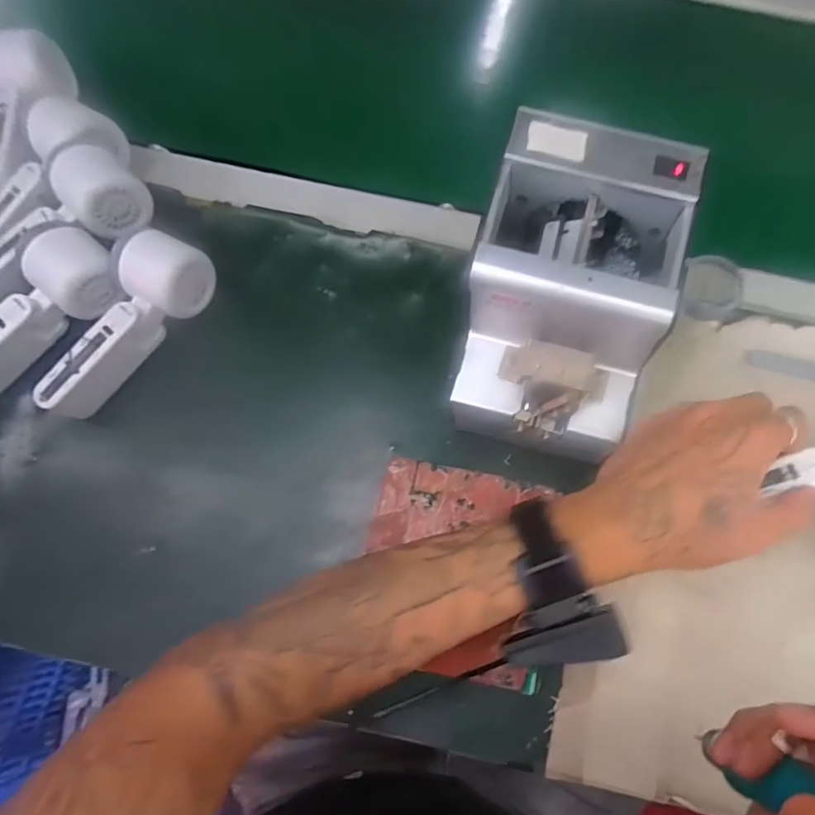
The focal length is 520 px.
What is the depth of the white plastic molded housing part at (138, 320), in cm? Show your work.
Endpoints: (183, 242), (75, 419)
Physical size ~ 16.6 cm
Size in the image = sqrt((183 - 75)**2 + (419 - 242)**2) = 207 px
Depth = focal length * physical size / size in the image = 520 * 16.6 / 207 = 41.7 cm
